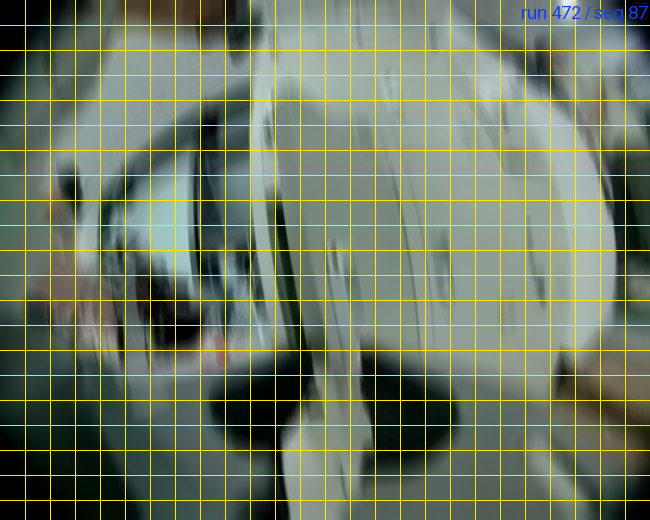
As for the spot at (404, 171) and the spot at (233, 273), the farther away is the spot at (233, 273).
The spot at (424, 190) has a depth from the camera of 0.29 metres.
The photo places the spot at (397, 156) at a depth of 0.29 metres.
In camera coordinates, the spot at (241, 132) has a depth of 1.32 metres.
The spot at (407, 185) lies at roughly 0.29 metres from the camera.
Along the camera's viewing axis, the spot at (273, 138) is 0.33 metres out.
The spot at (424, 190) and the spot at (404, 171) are 0.06 metres apart.
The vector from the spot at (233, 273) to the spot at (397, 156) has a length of 1.40 metres.
